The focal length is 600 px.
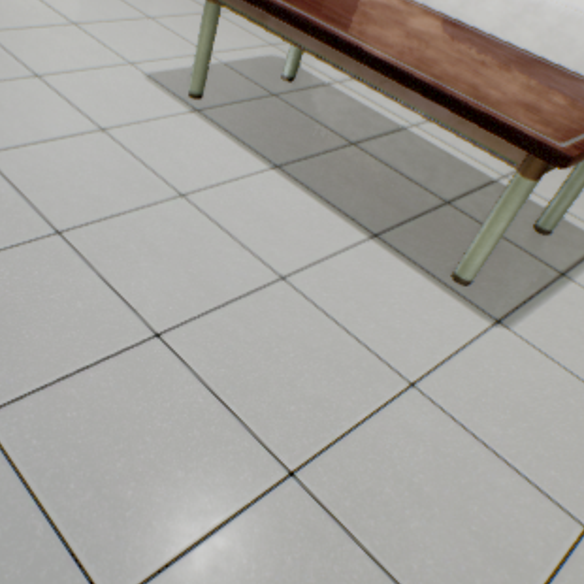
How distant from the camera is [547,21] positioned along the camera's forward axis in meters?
3.22

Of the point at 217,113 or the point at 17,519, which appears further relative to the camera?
the point at 217,113

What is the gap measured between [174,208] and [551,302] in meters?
1.33

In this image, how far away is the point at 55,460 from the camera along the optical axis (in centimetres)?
120

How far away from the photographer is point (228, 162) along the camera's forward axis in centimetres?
237

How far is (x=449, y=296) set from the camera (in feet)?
6.90

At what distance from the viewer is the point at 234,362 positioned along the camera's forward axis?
1580mm

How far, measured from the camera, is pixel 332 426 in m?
1.52

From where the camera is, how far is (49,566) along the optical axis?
1042 mm

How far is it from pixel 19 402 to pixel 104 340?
0.28m

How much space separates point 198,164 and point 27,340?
3.64 ft

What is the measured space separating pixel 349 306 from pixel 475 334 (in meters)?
0.40

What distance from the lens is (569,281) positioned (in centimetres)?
240

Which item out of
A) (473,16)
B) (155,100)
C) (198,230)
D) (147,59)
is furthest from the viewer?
(473,16)

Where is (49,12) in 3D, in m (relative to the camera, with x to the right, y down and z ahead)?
(-1.29, -1.48, 3.06)

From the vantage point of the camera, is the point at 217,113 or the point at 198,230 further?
the point at 217,113

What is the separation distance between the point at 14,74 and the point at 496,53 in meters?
1.91

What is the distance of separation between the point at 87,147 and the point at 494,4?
229cm

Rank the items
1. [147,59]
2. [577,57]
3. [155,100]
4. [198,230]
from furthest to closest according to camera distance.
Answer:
[577,57]
[147,59]
[155,100]
[198,230]

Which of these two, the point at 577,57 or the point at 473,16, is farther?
the point at 473,16

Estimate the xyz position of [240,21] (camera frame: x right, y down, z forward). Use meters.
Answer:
(-0.34, -1.63, 3.71)

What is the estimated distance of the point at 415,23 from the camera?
2.46m

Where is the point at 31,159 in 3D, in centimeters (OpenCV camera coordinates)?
(-92, -47, 201)
